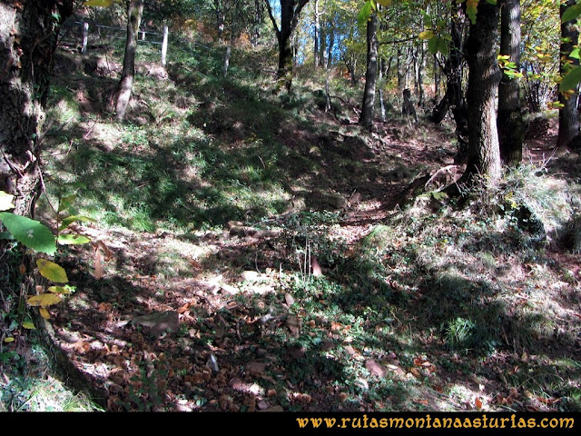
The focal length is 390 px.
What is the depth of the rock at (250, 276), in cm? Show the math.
Edge pixels: (241, 276), (260, 276)
Real size ≈ 24.7 cm
Size in the image = 260 - 241 = 19 px
Depth = focal length × real size / size in the image = 390 × 24.7 / 19 = 507.0 cm
